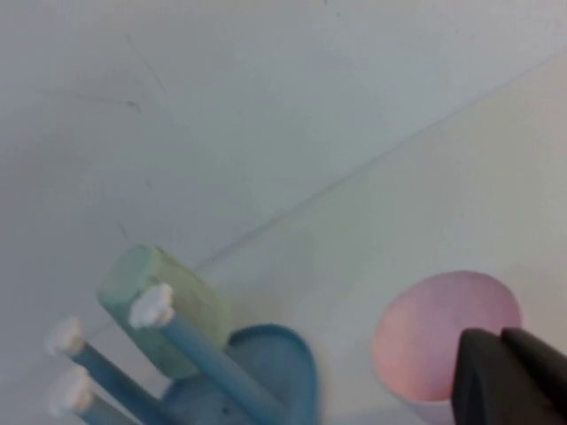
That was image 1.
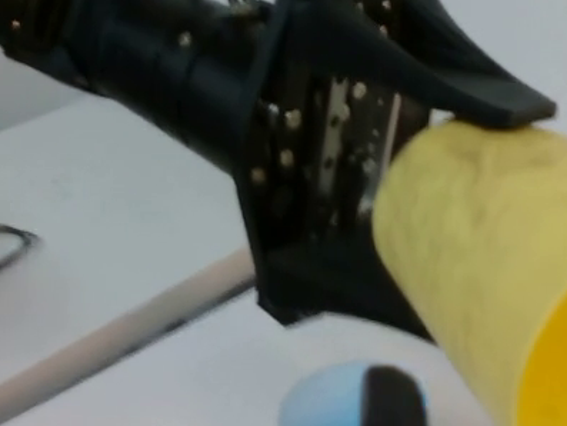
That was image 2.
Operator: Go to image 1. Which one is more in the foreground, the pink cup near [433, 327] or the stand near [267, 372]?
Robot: pink cup
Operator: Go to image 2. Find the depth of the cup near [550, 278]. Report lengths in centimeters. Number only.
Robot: 17.7
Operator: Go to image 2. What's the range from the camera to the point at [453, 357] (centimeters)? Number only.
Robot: 21.0
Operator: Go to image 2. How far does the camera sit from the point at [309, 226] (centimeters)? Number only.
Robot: 29.6
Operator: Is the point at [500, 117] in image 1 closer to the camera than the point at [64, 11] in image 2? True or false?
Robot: False
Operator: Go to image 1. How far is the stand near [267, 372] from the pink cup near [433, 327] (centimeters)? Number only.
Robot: 16.9
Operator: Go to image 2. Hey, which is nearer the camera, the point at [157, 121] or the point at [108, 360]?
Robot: point at [157, 121]
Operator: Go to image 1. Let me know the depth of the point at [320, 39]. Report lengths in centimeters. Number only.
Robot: 48.4
